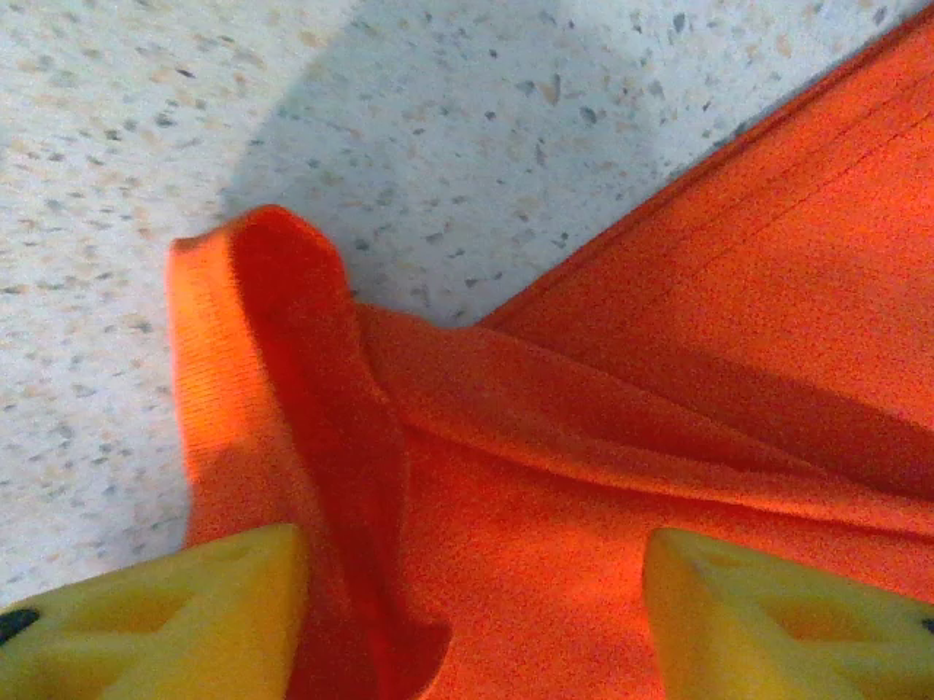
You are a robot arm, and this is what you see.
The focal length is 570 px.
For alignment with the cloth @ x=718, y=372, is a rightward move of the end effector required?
Yes.
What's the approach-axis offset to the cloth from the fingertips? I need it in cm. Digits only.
3.8
